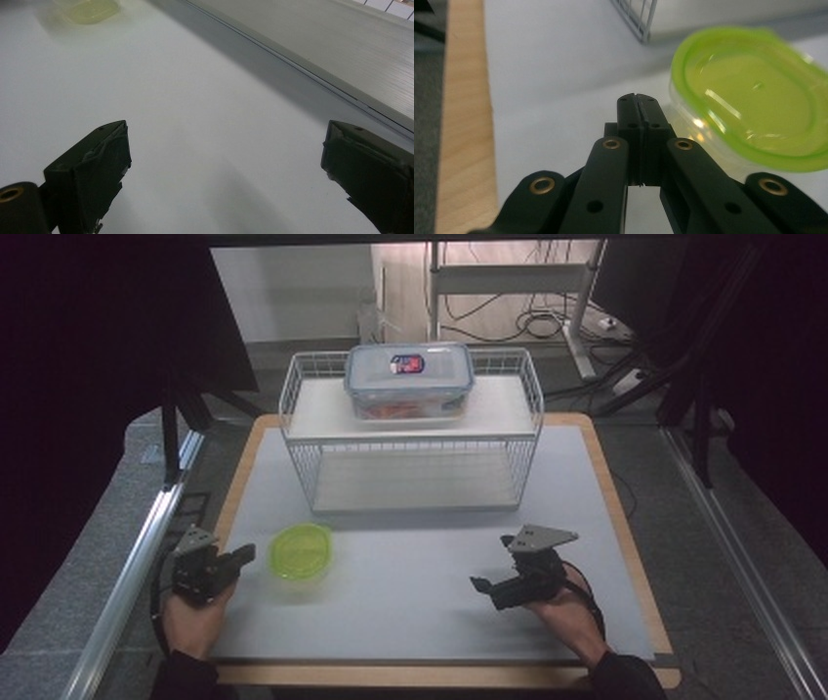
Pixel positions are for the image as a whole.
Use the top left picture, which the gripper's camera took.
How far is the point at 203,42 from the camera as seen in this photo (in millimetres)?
249

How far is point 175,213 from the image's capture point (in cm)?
13.8

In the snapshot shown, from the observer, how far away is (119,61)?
23.1 centimetres

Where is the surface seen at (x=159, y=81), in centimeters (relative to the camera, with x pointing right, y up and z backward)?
(-4.7, 3.5, -21.1)

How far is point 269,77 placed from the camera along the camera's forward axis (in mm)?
212

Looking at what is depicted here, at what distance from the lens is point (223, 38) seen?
25.3 centimetres

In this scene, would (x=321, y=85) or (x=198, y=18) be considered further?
(x=198, y=18)

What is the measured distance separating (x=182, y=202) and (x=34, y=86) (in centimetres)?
19.1

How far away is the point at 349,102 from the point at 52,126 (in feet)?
0.86

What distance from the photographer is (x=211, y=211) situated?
0.14 m

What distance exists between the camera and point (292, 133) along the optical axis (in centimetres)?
17.3

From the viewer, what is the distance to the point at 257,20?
0.810 feet

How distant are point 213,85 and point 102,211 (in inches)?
6.16

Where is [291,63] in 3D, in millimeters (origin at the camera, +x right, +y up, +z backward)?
(87, 54, -217)

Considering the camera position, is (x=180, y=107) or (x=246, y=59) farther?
(x=246, y=59)

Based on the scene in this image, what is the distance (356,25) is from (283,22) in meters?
0.08
